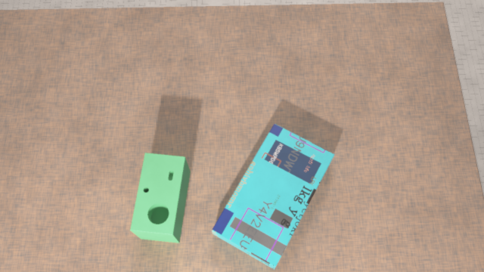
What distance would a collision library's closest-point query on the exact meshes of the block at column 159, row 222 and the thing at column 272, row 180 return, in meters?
0.038 meters

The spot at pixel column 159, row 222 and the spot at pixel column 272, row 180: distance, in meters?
0.141 meters

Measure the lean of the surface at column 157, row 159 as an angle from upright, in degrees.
90 deg

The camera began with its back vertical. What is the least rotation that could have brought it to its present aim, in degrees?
69 deg

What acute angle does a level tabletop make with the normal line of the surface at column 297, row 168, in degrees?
90 deg

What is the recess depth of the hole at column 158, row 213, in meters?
0.020 meters

